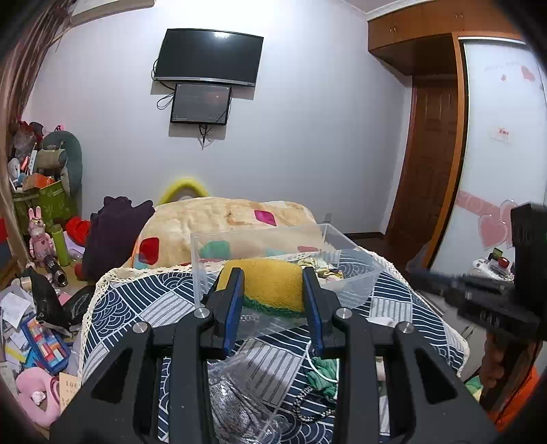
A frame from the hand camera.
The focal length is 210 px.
The point at (289,314) appears at a camera distance of 0.4 feet.
The depth offset of the point at (232,72) relative to the point at (105,279) is 2.9 feet.
The range from the camera to the point at (243,166) is 5.1 feet.
From the camera's viewpoint, the farther of the point at (279,74) and the point at (348,213) is the point at (348,213).
distance from the point at (243,166) to the point at (279,74) is roughly 2.6 feet
The depth of the point at (416,154) is 5.9 feet.
